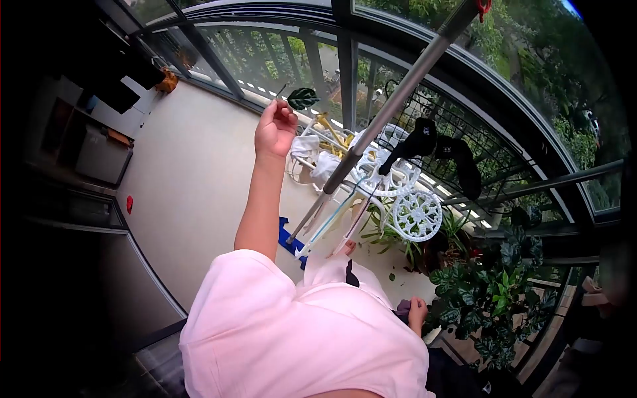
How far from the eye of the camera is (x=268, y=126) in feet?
1.065

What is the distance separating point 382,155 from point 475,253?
754 millimetres

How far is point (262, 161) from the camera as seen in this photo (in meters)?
0.338

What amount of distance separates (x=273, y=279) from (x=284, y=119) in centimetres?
28.5

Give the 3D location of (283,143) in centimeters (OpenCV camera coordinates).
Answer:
(-7.5, -10.6, 35.1)

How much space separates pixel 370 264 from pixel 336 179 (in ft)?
2.948

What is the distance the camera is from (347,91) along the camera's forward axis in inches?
25.53

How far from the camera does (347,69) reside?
0.536m

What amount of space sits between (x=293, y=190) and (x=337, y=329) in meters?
1.216

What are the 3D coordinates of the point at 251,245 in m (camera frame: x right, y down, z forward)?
(-0.136, 0.080, 0.356)

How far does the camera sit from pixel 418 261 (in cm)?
104.4

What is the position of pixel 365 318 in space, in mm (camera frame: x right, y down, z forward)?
(55, 162, 245)

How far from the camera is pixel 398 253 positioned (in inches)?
47.64

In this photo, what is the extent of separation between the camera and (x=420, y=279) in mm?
1129

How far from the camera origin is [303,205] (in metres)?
1.401

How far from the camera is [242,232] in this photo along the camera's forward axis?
0.355m
